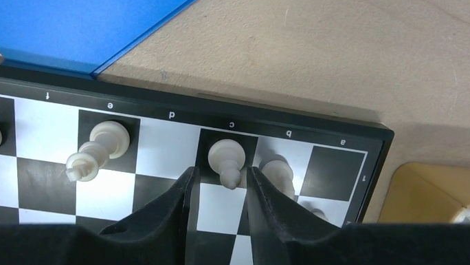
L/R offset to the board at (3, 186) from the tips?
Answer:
For the board at (3, 186): 12.1 cm left.
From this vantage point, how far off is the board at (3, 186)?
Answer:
Around 16.3 cm.
